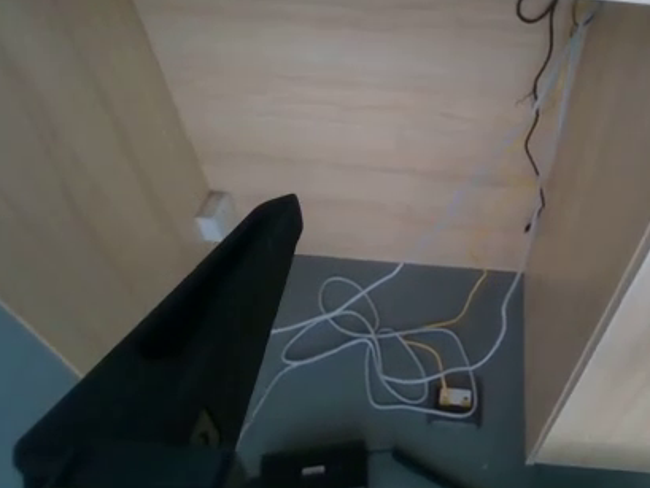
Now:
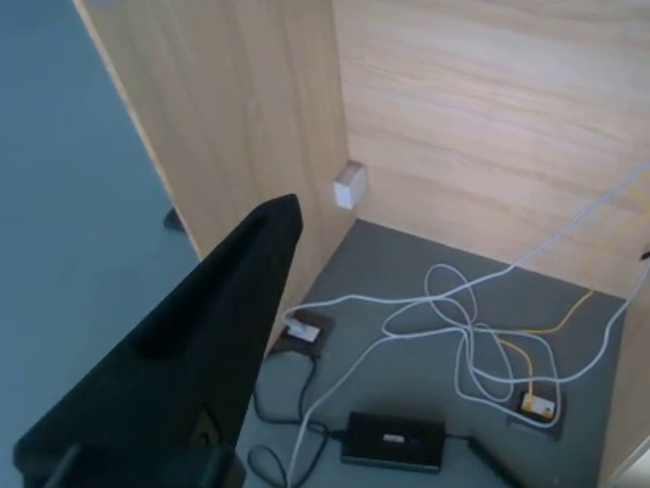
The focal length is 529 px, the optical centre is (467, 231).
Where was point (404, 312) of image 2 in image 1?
[302, 335]
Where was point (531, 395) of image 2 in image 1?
[446, 388]
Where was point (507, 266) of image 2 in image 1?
[397, 265]
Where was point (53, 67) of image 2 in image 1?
out of view
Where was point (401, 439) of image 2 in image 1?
[321, 469]
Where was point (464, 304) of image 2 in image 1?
[364, 313]
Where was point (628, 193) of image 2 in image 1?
[499, 171]
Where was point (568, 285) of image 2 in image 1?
[461, 270]
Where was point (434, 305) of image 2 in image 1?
[333, 322]
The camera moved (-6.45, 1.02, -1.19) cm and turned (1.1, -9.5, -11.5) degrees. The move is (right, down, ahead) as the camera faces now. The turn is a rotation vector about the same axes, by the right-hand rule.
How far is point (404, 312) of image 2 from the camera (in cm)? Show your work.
Same point in image 1: (302, 335)
Lens distortion: small
Without the rotation = (302, 335) rotated by (-1.1, 9.5, 11.5) degrees = (376, 316)
Disparity in x = 376 - 404 = -28 px
Pixels from centre = 376 - 467 = -91 px
Depth = (focal length * move right - pixels from centre * move ahead) / disparity = (529 * (-6.45) - (-91) * (-1.19)) / (-28) = (-3412.05 - 108.29) / (-28) = -3520.34 / (-28) = 125.7 cm
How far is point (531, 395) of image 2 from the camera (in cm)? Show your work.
Same point in image 1: (446, 388)
Lens distortion: small
Without the rotation = (446, 388) rotated by (-1.1, 9.5, 11.5) degrees = (501, 401)
Disparity in x = 501 - 531 = -30 px
Pixels from centre = 501 - 467 = 34 px
Depth = (focal length * move right - pixels from centre * move ahead) / disparity = (529 * (-6.45) - 34 * (-1.19)) / (-30) = (-3412.05 - (-40.46)) / (-30) = -3371.59 / (-30) = 112.4 cm
